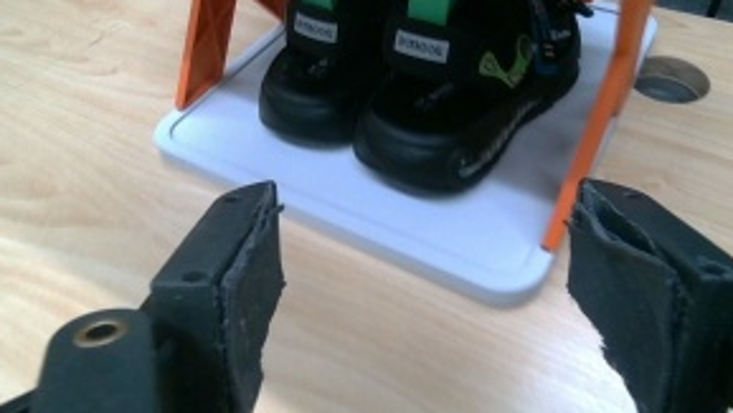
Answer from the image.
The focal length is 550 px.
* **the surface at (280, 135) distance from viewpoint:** 0.323 m
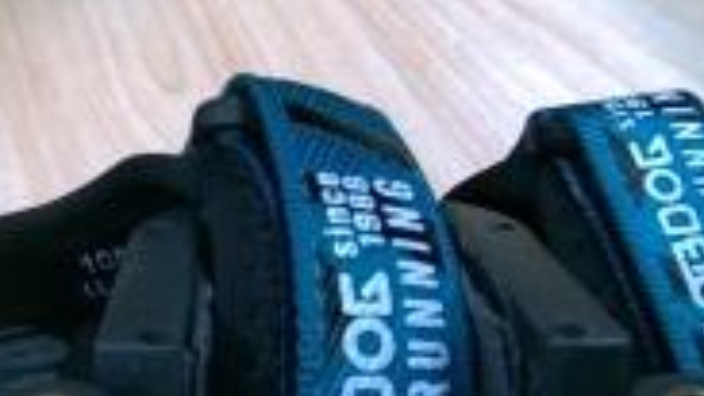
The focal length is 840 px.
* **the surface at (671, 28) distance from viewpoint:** 0.196 m
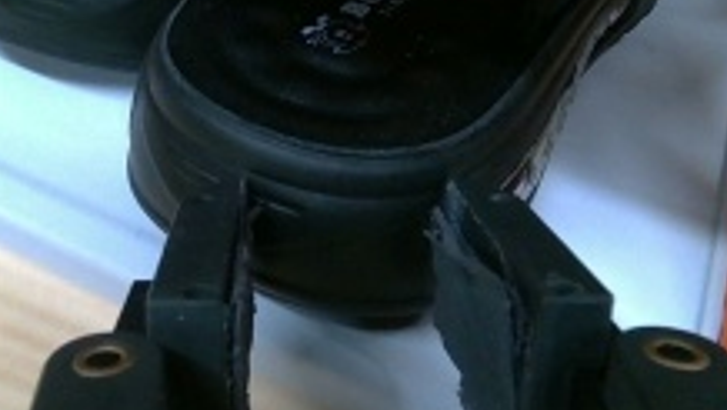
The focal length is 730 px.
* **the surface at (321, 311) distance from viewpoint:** 0.120 m
